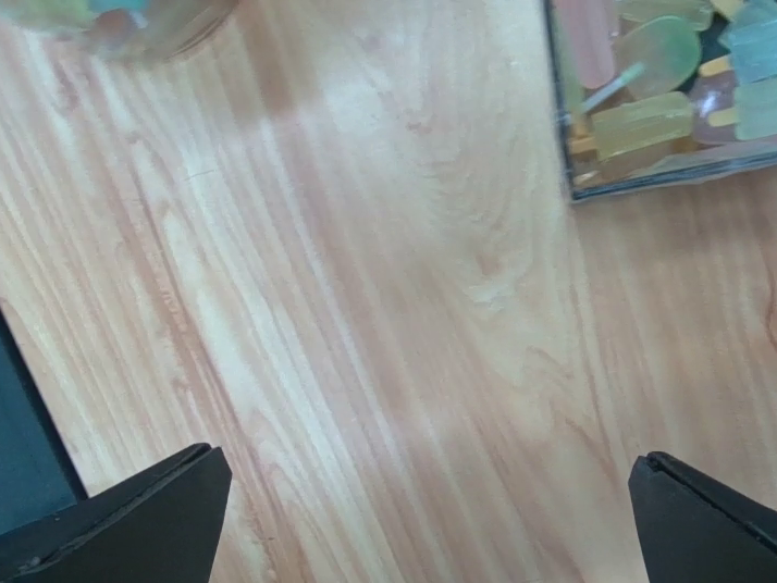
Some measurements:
Could you work out how far sideways the hand must move to line up with the candies at (723, 83)? [centimeters] For the candies at (723, 83): 8.2 cm right.
Would the candies at (723, 83) remain out ahead of the end effector after it moves 23 cm forward? No.
